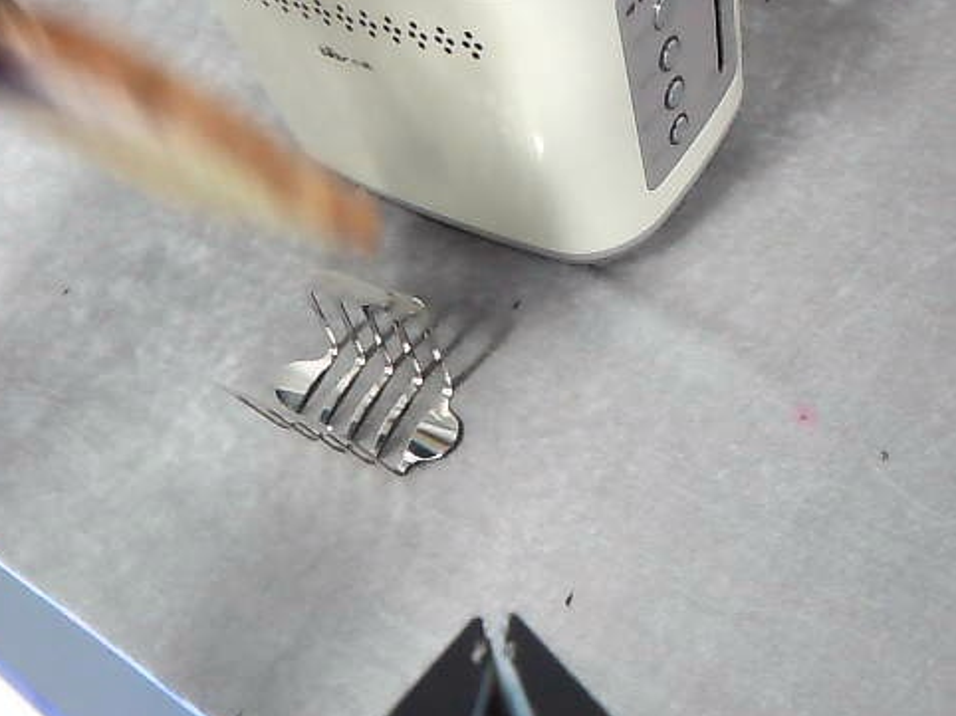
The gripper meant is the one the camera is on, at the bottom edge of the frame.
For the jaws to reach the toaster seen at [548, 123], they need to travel 0.02 metres right, 0.07 metres up and 0.29 metres forward.
